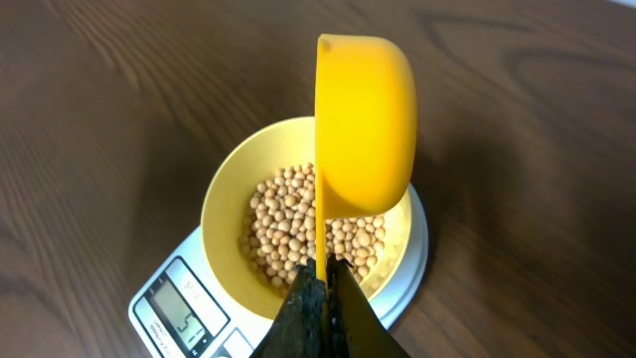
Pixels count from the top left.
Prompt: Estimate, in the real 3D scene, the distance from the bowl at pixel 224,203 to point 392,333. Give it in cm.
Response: 14.4 centimeters.

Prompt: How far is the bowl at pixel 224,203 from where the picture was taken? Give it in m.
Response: 0.201 meters.

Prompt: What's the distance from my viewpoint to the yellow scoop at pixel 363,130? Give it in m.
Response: 0.092 meters.

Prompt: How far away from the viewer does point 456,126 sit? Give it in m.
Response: 0.272 meters.

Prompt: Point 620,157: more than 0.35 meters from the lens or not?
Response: Nope.

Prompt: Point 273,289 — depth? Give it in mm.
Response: 195 millimeters.

